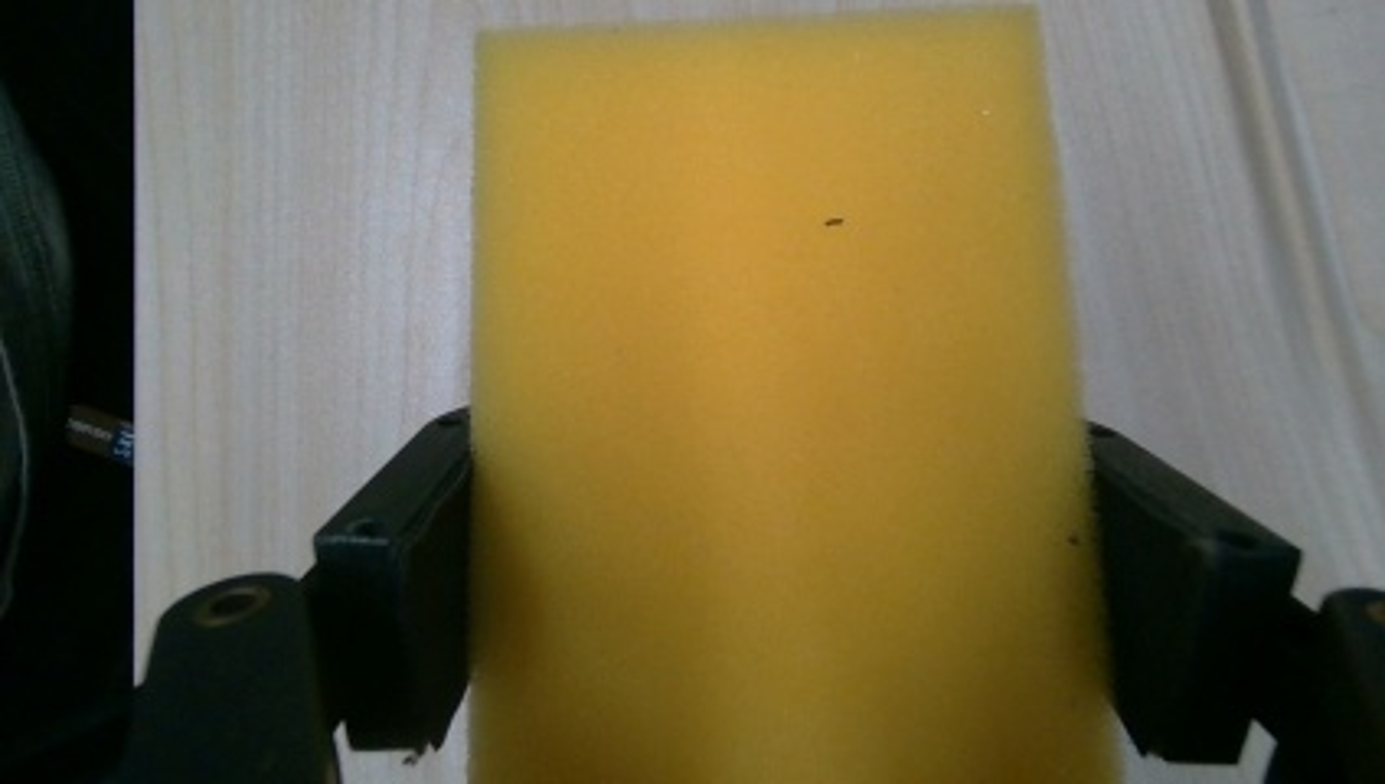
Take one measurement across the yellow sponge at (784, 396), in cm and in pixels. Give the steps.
Real size: about 6.6 cm
Edge pixels: (475, 396), (1076, 396)
Size in the image = 1076 - 475 = 601 px
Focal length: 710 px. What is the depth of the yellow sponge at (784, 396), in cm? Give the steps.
Depth = focal length * real size / size in the image = 710 * 6.6 / 601 = 7.8 cm
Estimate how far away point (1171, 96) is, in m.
0.135
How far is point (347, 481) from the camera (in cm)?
13.5
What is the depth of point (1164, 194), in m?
0.133
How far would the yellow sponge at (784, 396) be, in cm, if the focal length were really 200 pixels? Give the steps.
Depth = focal length * real size / size in the image = 200 * 6.6 / 601 = 2.2 cm
